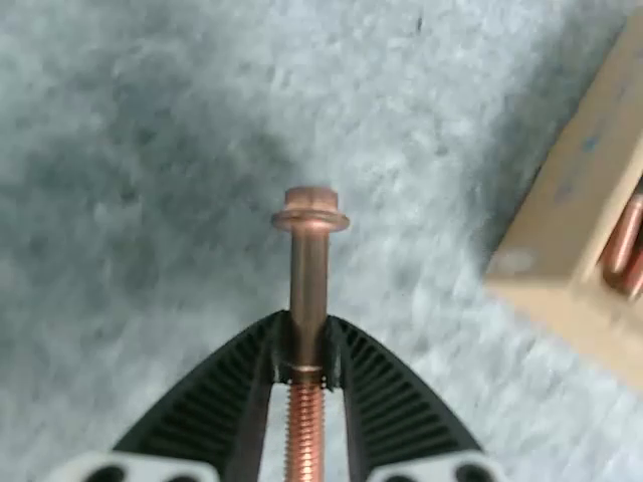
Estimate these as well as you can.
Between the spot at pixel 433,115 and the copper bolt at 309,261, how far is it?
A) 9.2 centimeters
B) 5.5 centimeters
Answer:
A
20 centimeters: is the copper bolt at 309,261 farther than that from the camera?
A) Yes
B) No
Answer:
B
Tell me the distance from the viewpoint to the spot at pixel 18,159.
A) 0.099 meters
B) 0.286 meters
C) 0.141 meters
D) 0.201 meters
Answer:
C
